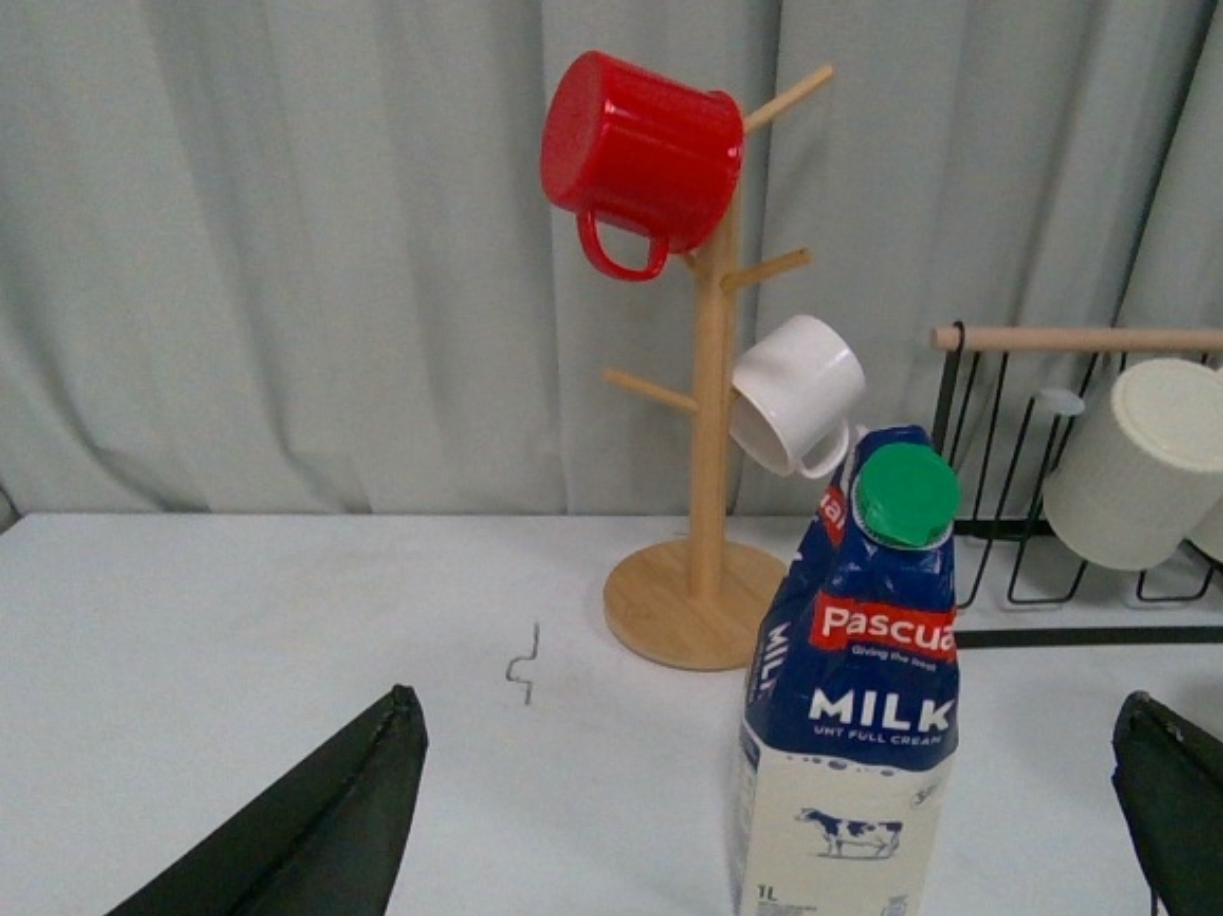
The cup @ 642,149 is approximately 89mm in width.
The cup @ 642,149 sits 349mm from the camera.
